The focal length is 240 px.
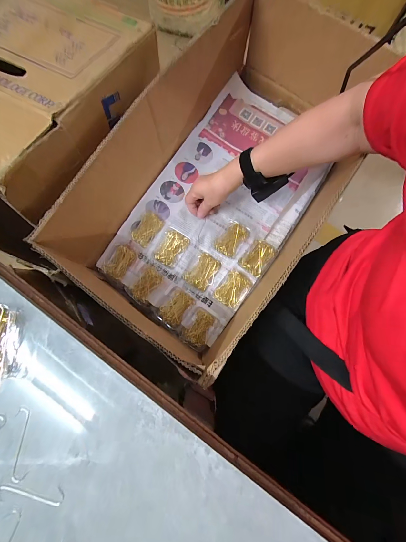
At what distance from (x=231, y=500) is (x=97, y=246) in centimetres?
45.1

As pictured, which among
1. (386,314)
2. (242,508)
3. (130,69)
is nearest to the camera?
(386,314)

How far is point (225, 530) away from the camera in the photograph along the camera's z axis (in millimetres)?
229

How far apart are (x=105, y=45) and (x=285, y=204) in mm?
469

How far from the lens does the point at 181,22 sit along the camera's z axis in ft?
4.169

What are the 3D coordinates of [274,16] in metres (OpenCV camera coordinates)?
(0.135, -0.480, 0.462)

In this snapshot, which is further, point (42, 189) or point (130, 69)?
point (130, 69)

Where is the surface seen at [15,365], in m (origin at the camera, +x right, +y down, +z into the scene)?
(-0.194, 0.098, 0.253)

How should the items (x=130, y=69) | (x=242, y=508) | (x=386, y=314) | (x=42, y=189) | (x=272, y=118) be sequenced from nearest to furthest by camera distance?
(x=386, y=314) < (x=242, y=508) < (x=42, y=189) < (x=130, y=69) < (x=272, y=118)

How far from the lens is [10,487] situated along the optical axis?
9.19 inches

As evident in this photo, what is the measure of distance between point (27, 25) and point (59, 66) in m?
0.159

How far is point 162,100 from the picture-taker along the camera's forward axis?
432 mm

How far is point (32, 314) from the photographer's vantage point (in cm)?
26.8

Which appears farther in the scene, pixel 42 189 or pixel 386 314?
pixel 42 189

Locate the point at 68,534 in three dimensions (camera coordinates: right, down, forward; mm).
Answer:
(-126, 246, 228)

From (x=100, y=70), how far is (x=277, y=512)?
67.7cm

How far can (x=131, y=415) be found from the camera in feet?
0.794

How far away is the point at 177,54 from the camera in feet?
4.437

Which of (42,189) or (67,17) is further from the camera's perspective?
(67,17)

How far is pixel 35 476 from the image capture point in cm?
23.6

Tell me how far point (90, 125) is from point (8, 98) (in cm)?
12.7

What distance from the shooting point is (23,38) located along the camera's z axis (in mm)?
478

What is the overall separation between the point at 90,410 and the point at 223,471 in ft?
0.469
